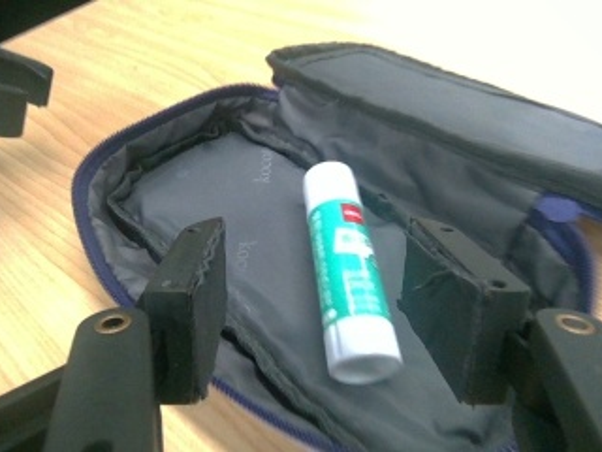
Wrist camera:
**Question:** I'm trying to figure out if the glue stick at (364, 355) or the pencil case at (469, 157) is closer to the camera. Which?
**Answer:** The glue stick

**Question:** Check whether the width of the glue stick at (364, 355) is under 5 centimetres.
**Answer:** Yes

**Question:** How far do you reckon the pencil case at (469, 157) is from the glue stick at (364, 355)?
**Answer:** 0.098 metres

